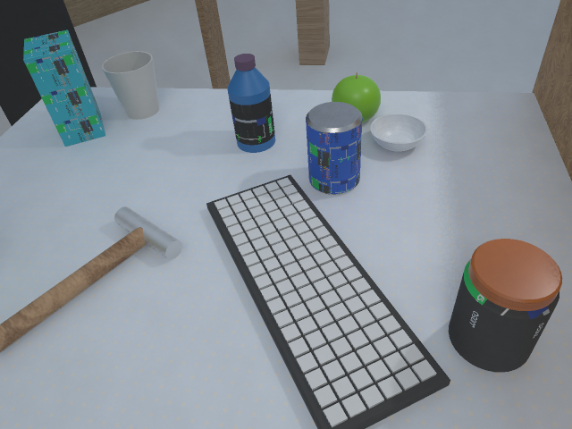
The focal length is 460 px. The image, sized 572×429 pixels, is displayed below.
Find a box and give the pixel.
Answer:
(63, 87)

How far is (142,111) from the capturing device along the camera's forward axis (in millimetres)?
845

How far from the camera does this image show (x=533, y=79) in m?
2.520

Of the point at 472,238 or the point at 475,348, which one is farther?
the point at 472,238

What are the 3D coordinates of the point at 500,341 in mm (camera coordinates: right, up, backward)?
(189, -112, -409)

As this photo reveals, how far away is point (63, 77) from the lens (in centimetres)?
73.6

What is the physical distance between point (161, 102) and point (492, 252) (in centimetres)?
69.3

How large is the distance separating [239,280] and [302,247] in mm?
85

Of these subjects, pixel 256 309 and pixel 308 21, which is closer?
pixel 256 309

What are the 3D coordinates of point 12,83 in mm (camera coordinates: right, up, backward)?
(-1084, 518, -1835)

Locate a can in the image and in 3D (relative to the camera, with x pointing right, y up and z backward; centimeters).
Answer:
(334, 147), at (6.3, 8.7, -59.8)

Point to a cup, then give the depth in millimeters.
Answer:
(133, 83), 800 millimeters

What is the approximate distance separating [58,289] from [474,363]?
1.495 ft

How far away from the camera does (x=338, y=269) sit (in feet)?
1.754

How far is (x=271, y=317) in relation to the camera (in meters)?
0.497

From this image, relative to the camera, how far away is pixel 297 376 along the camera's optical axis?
445mm

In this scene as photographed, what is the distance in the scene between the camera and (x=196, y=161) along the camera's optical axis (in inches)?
29.31

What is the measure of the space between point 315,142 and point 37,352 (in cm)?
40.7

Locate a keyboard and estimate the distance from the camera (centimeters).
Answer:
(323,309), 49.9 centimeters

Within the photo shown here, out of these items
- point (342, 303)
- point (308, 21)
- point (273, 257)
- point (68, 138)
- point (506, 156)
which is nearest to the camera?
point (342, 303)

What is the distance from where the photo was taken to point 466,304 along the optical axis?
1.369 feet
